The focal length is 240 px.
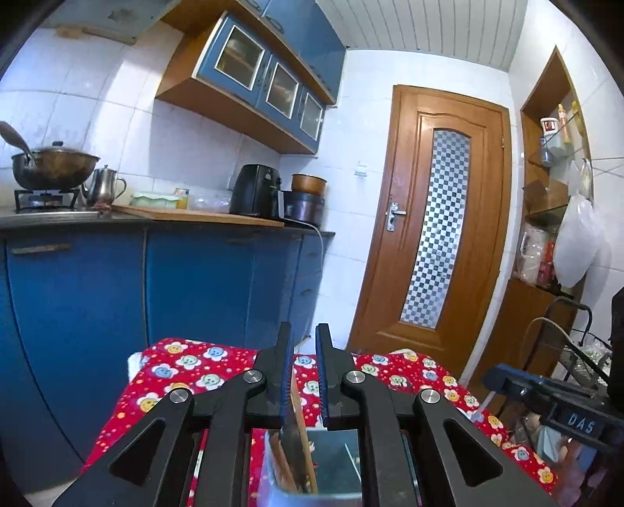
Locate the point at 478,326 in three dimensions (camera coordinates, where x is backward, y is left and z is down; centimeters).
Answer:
(-121.8, -109.8, 37.6)

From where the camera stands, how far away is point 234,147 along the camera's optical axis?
1271 millimetres

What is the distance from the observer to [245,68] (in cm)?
78.3

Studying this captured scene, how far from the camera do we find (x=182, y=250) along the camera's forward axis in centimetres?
61.2

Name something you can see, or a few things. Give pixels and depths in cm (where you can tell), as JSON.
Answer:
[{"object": "holder", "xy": [335, 460], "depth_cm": 15.1}, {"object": "wire rack", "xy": [585, 362]}]

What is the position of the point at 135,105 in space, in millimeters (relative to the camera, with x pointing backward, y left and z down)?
(-656, 731, -690)

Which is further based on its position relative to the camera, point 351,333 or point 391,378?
point 351,333

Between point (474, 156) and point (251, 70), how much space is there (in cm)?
136.6

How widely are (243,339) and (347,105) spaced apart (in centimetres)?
164.7

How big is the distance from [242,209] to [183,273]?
61.3 centimetres

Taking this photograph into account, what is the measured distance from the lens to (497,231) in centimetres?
112.5

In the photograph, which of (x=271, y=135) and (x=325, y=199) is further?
(x=325, y=199)

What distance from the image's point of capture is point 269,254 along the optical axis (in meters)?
1.017

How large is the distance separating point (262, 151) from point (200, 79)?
877 millimetres

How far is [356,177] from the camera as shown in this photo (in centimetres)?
148.7

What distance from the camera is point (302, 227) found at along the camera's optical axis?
1390mm

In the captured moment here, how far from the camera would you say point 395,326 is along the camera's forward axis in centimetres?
145.7

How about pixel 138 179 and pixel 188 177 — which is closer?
pixel 138 179
